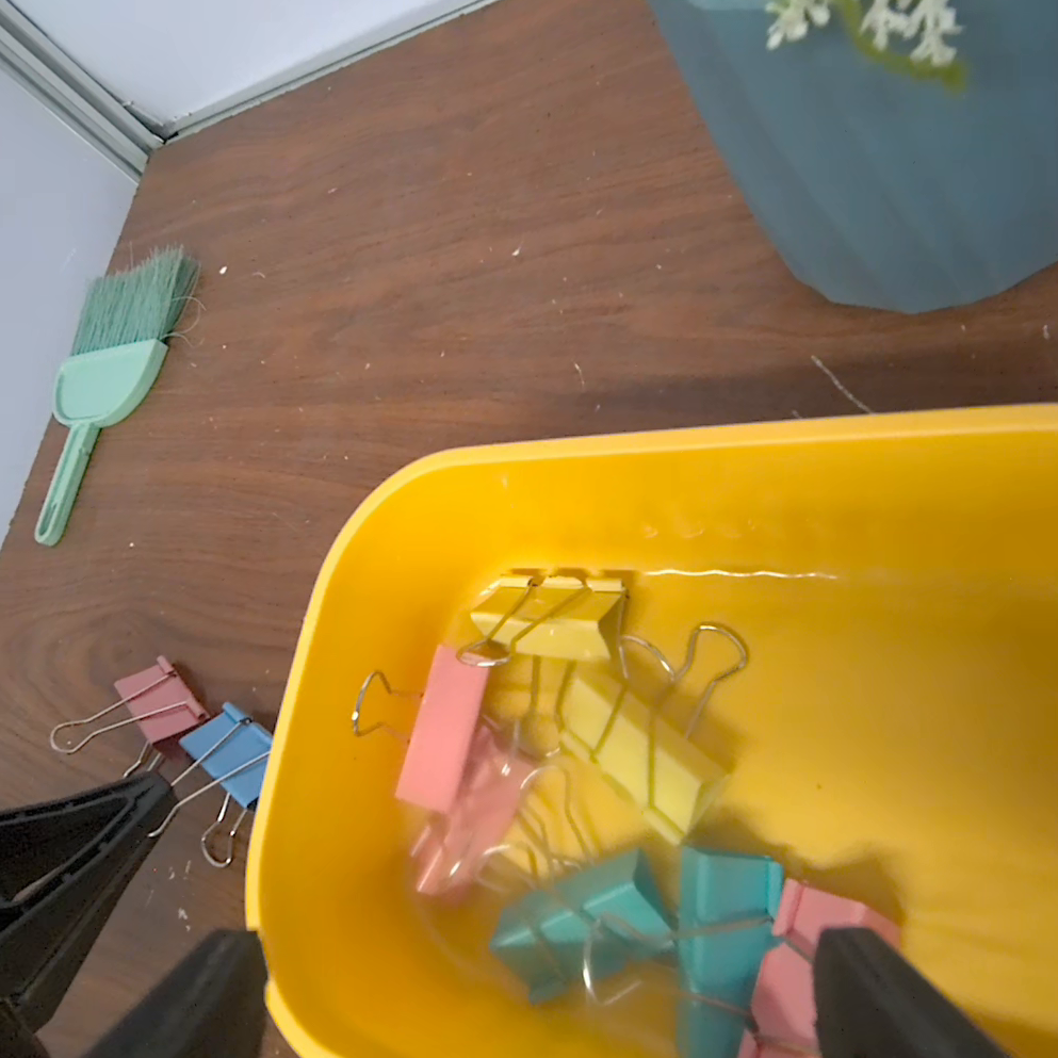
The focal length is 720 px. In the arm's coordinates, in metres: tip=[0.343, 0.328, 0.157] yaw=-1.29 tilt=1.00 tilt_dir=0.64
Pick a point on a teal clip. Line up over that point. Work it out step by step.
Teal clip: pixel (606, 898)
Spot straight below the gripper: (733, 957)
Gap right in the image ≈ -0.033 m
Gap up in the image ≈ 0.014 m
Image right, in the arm's axes = (cos(yaw), sin(yaw)) = (cos(-1.29), sin(-1.29)) = (0.277, -0.961)
Image up, in the arm's axes = (-sin(yaw), cos(yaw)) = (0.961, 0.277)
Move = gap right × image right + gap up × image up = -0.033 × (0.277, -0.961) + 0.014 × (0.961, 0.277) = (0.004, 0.036) m
Goal = tip + move = (0.343, 0.328) + (0.004, 0.036) = (0.347, 0.364) m
Length of the move = √(0.004² + 0.036²) = 0.036 m
Lined up before the move (within 0.02 m)? 0.036 ≥ 0.02, so no
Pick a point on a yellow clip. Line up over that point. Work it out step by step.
Yellow clip: pixel (564, 615)
Spot straight below the gripper: (733, 957)
Gap right in the image ≈ -0.043 m
Gap up in the image ≈ 0.097 m
Image right, in the arm's axes = (cos(yaw), sin(yaw)) = (cos(-1.29), sin(-1.29)) = (0.277, -0.961)
Image up, in the arm's axes = (-sin(yaw), cos(yaw)) = (0.961, 0.277)
Move = gap right × image right + gap up × image up = -0.043 × (0.277, -0.961) + 0.097 × (0.961, 0.277) = (0.081, 0.068) m
Goal = tip + move = (0.343, 0.328) + (0.081, 0.068) = (0.424, 0.396) m
Length of the move = √(0.081² + 0.068²) = 0.106 m
Lined up before the move (within 0.02 m)? 0.106 ≥ 0.02, so no
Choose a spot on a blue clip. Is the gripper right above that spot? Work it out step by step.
Blue clip: pixel (734, 885)
Spot straight below the gripper: (733, 957)
Gap right in the image ≈ 0.003 m
Gap up in the image ≈ 0.016 m
Image right, in the arm's axes = (cos(yaw), sin(yaw)) = (cos(-1.29), sin(-1.29)) = (0.277, -0.961)
Image up, in the arm's axes = (-sin(yaw), cos(yaw)) = (0.961, 0.277)
Move = gap right × image right + gap up × image up = 0.003 × (0.277, -0.961) + 0.016 × (0.961, 0.277) = (0.016, 0.002) m
Goal = tip + move = (0.343, 0.328) + (0.016, 0.002) = (0.359, 0.330) m
Length of the move = √(0.016² + 0.002²) = 0.016 m
Lined up (within 0.02 m)? 0.016 < 0.02, so yes
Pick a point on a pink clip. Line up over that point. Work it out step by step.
Pink clip: pixel (450, 707)
Spot straight below the gripper: (733, 957)
Gap right in the image ≈ -0.087 m
Gap up in the image ≈ 0.072 m
Image right, in the arm's axes = (cos(yaw), sin(yaw)) = (cos(-1.29), sin(-1.29)) = (0.277, -0.961)
Image up, in the arm's axes = (-sin(yaw), cos(yaw)) = (0.961, 0.277)
Move = gap right × image right + gap up × image up = -0.087 × (0.277, -0.961) + 0.072 × (0.961, 0.277) = (0.045, 0.104) m
Goal = tip + move = (0.343, 0.328) + (0.045, 0.104) = (0.388, 0.432) m
Length of the move = √(0.045² + 0.104²) = 0.113 m
Lined up before the move (within 0.02 m)? 0.113 ≥ 0.02, so no
